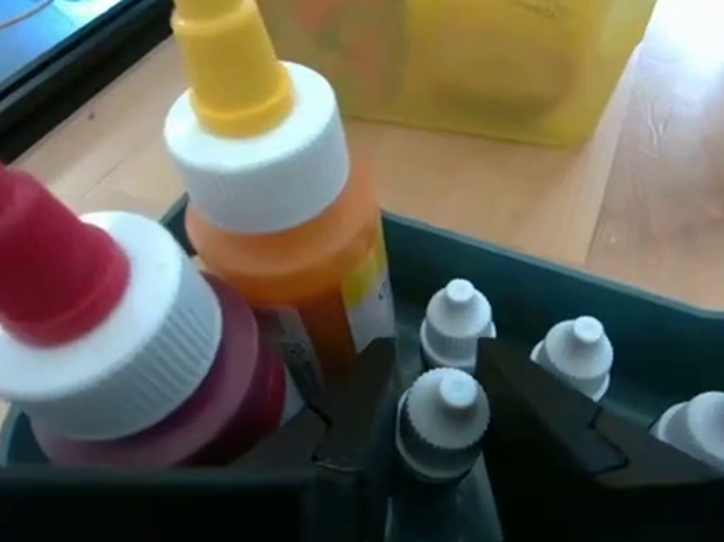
- I'd like to know the distance between the spot at x=518, y=106 and the spot at x=209, y=69. Report lengths in m.
- 0.161 meters
- Let me know the depth of the spot at x=682, y=296. Report lengths in m.
- 0.172 meters
- What's the depth to the spot at x=388, y=84? Report lengths in m.
- 0.221 meters
- Does the spot at x=620, y=401 or the spot at x=279, y=198 sit farther from the camera?
- the spot at x=620, y=401
- Give the 3D distance separating the spot at x=388, y=84 and the spot at x=682, y=296. Report lengths in m.
- 0.135 meters
- How far away does the spot at x=518, y=106 sit from the point where this was shot? Report lengths in m.
- 0.211 meters
- What's the 3D distance the spot at x=217, y=373 to the spot at x=620, y=401? Report lengths in m.
- 0.112 meters
